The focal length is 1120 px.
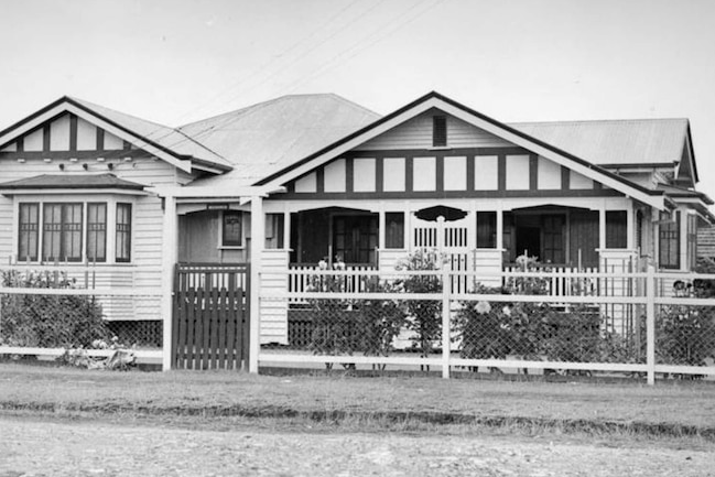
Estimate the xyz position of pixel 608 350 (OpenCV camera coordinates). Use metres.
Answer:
(3.69, 1.65, 16.48)

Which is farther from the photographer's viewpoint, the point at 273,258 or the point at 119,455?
the point at 273,258

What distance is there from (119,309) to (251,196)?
335 inches

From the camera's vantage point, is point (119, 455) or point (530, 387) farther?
point (530, 387)

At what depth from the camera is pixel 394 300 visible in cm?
1681

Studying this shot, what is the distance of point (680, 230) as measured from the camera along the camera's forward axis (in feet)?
90.3

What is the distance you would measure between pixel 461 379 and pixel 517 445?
4.69 m

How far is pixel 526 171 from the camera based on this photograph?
22.0m

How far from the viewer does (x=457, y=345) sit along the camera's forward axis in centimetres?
1717

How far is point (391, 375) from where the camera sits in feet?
54.2

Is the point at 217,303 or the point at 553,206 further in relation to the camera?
the point at 553,206

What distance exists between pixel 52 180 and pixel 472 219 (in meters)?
10.1

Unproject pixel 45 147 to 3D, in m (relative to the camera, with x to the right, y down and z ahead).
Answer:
(-7.34, -2.15, 26.27)

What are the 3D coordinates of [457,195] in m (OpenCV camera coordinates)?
(2.01, -0.86, 22.47)

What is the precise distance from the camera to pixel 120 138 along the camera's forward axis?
25756mm

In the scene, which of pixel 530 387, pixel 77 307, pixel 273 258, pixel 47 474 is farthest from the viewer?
pixel 273 258

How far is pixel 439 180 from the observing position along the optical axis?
22521mm

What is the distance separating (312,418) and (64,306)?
7081 millimetres

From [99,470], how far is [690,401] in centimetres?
758

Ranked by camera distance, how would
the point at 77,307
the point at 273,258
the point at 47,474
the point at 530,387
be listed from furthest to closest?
the point at 273,258, the point at 77,307, the point at 530,387, the point at 47,474

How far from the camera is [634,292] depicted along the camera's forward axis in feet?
54.0

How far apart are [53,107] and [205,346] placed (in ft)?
35.6

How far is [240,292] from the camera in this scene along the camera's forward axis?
16886 millimetres
